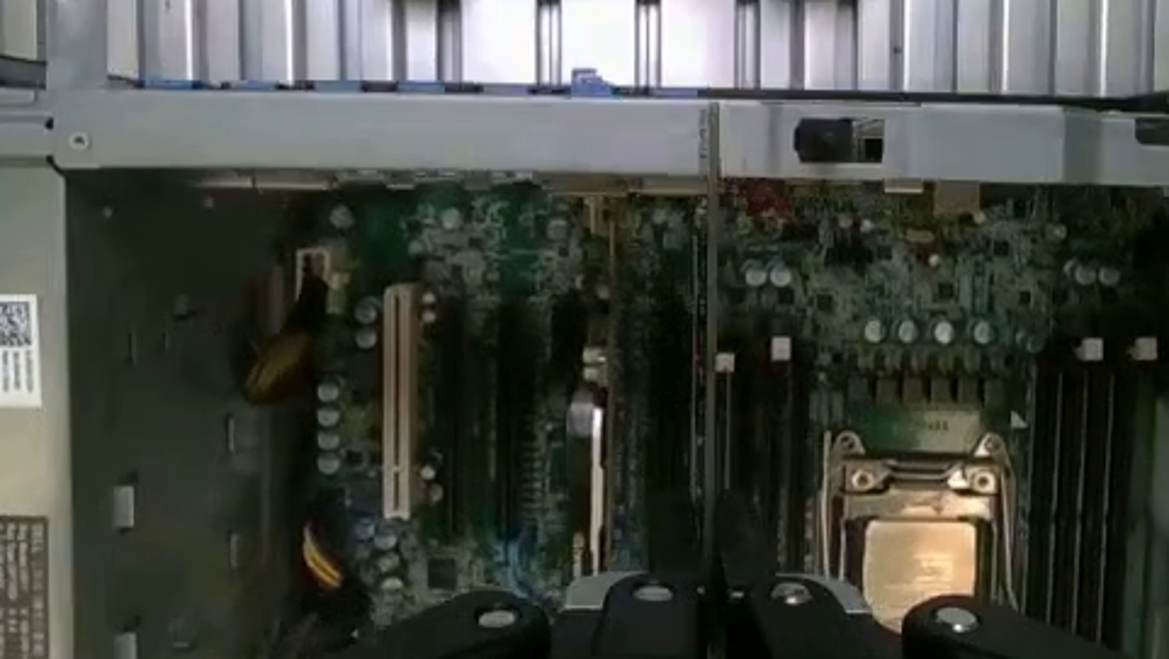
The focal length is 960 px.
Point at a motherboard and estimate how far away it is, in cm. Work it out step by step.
Position in the image: (528, 404)
Endpoints: (312, 405), (1034, 401)
Size in pixels = √((1034 - 312)² + (405 - 401)²) = 722 px
Real size ≈ 27.6 cm
Depth = focal length · real size / size in pixels = 960 · 27.6 / 722 = 36.7 cm
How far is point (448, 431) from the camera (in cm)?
36.3
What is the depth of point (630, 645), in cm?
9.6
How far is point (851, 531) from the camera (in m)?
0.36
